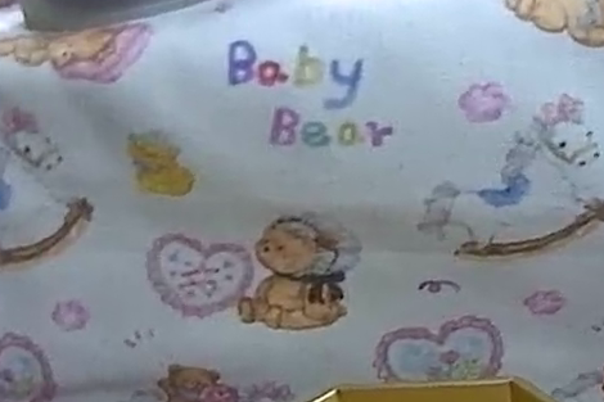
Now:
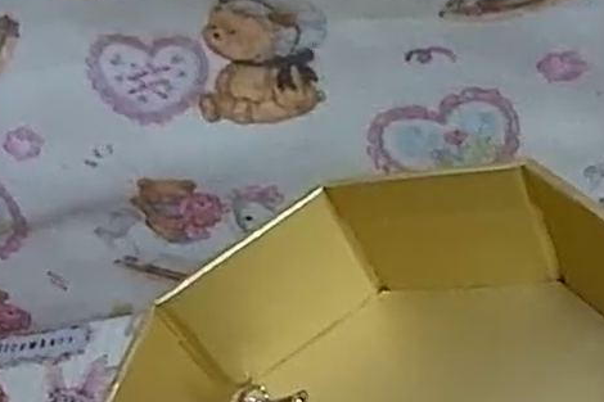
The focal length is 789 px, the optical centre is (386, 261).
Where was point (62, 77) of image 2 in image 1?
[121, 263]
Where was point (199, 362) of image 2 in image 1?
out of view
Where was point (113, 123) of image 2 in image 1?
[158, 311]
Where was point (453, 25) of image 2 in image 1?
[462, 262]
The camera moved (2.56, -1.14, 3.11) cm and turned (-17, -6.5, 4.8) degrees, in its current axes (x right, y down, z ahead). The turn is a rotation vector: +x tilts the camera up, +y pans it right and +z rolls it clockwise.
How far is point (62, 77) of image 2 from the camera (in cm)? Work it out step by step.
Match in image 1: (121, 263)
Lens distortion: too large to triangulate
Depth by eye ~ 16.8 cm
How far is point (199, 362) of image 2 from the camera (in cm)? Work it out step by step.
Match in image 1: out of view, so can't triangulate
Depth by eye ~ 18.5 cm
